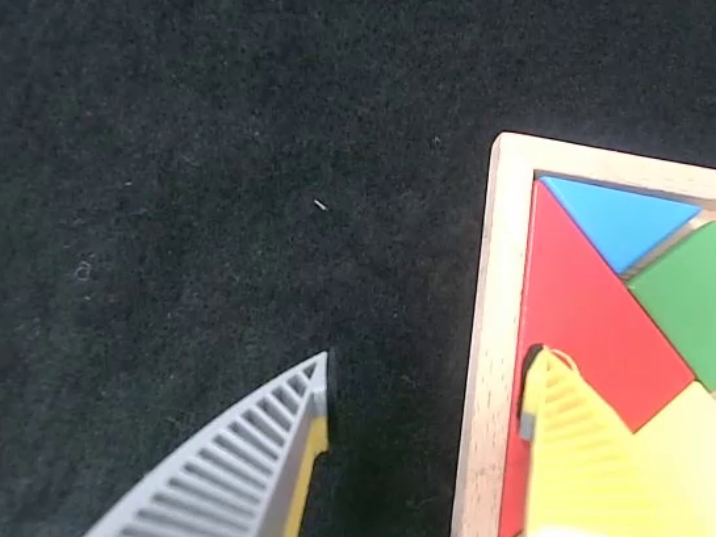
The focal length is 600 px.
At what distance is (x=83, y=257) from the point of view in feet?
0.519

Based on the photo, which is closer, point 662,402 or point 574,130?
point 662,402

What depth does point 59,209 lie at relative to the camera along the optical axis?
0.161 meters

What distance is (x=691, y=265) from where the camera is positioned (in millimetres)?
162

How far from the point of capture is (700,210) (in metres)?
0.171

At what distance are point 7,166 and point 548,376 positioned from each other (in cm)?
14.7

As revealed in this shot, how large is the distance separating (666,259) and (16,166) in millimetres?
177

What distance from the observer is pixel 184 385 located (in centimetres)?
15.3

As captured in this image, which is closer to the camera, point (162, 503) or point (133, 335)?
point (162, 503)

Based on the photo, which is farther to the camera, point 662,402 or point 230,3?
point 230,3

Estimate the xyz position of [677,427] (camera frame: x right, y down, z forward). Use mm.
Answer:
(81, 40, 151)

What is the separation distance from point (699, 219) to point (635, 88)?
1.77 inches

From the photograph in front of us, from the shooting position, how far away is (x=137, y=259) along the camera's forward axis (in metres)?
0.159

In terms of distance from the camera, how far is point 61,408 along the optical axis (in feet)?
0.490

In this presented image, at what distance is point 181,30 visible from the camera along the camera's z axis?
17.6 cm

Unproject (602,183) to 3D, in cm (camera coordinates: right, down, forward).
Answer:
(6.8, -2.4, 16.7)

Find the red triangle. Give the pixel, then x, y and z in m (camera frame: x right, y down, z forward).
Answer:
[587,326], at (0.059, 0.015, 0.152)

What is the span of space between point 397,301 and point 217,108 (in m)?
0.075
